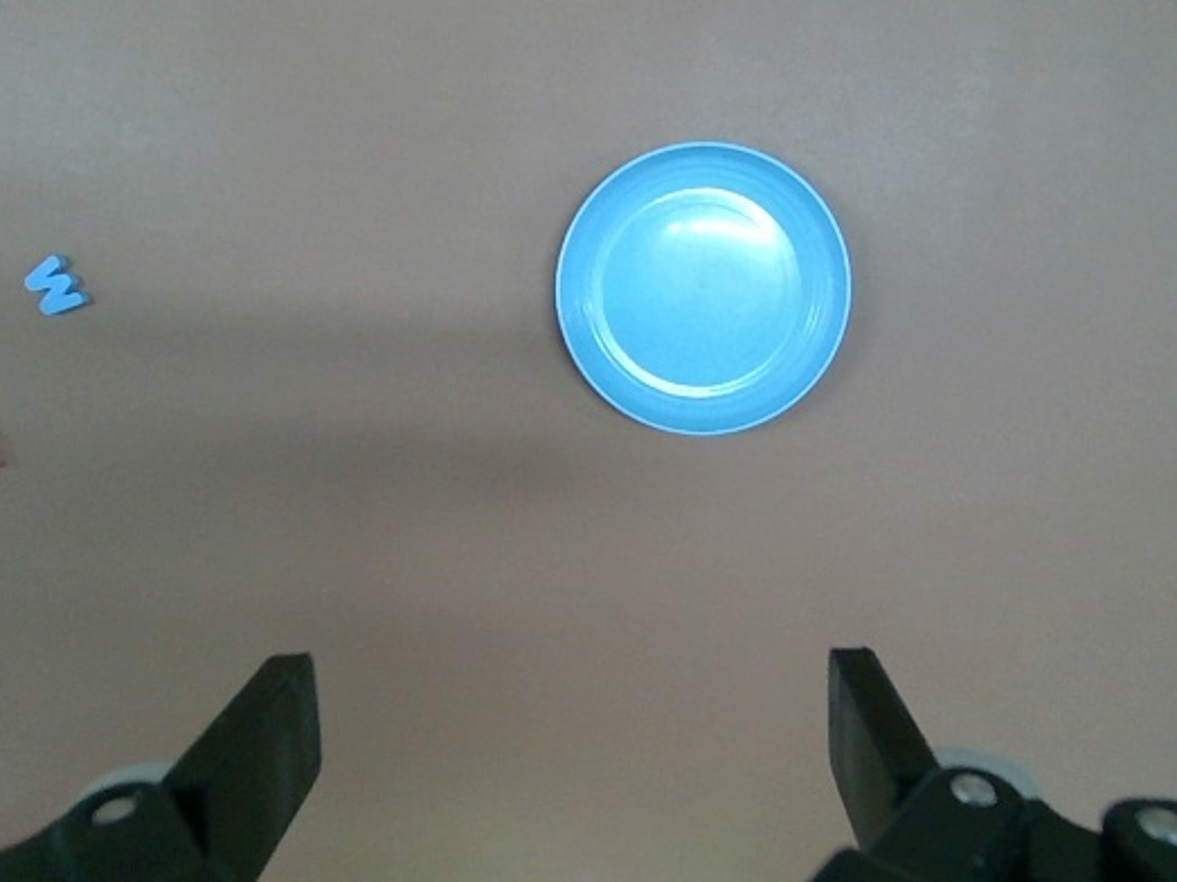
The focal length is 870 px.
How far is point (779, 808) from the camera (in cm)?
66.0
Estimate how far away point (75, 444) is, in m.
0.638
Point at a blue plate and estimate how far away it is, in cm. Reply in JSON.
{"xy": [705, 284], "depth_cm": 60.2}
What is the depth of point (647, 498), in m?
0.630
